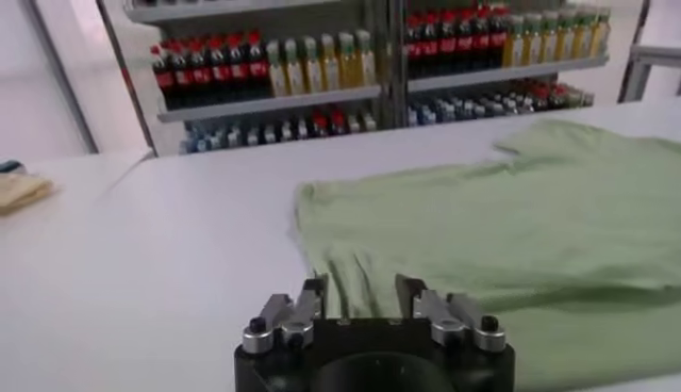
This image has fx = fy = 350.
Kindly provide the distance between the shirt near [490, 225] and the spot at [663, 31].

Approx. 251 cm.

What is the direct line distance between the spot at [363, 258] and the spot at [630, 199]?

Approx. 33 cm.

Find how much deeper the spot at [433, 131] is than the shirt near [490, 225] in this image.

Approx. 26 cm.

